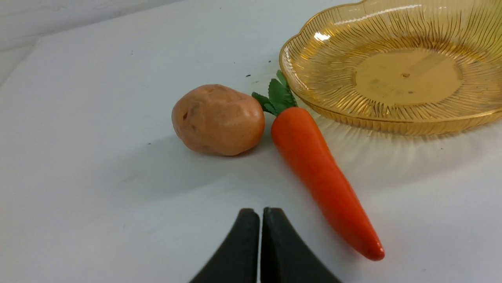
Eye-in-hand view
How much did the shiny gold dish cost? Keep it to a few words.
Can't tell from a photo.
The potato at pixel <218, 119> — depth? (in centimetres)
29.8 centimetres.
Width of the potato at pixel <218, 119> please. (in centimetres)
8.5 centimetres.
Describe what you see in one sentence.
A brown potato and an orange-red carrot with a green top lie on a white surface beside a shiny gold dish, with the tips of my dark gripper at the bottom edge.
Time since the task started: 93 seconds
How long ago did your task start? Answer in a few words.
93 seconds ago
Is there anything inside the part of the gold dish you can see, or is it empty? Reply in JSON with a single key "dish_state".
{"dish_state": "empty"}
